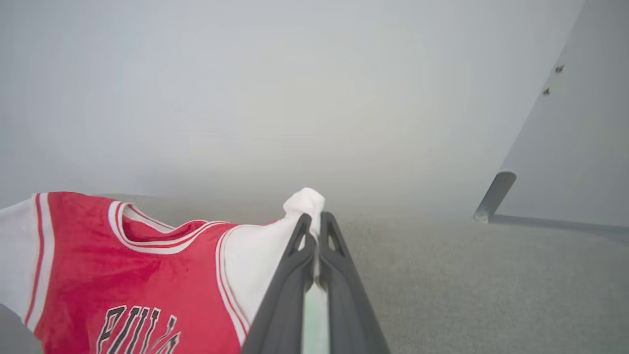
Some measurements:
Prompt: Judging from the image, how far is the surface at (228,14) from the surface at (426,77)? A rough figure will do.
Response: 292 millimeters

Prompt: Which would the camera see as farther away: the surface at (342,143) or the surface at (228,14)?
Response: The surface at (342,143)

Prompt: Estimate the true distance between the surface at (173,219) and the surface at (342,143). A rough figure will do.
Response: 332 millimeters

